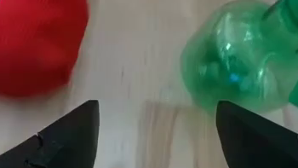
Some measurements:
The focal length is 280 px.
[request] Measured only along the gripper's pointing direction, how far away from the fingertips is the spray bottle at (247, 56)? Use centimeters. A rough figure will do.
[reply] Roughly 8 cm.
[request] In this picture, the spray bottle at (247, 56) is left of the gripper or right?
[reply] Should be right.
